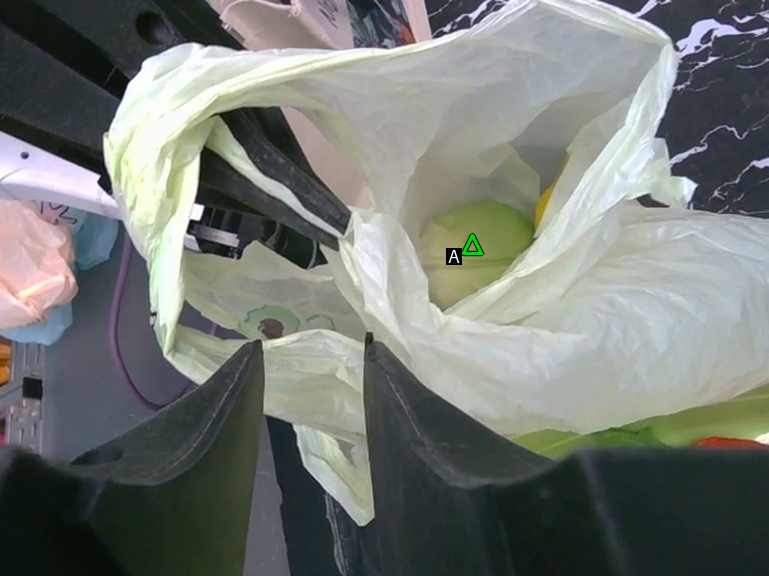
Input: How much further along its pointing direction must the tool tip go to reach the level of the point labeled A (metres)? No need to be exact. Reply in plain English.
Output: Projected onto the approach axis, the distance from the fingertips to the point labeled A comes to 0.19 m.
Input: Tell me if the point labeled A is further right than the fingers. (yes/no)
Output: yes
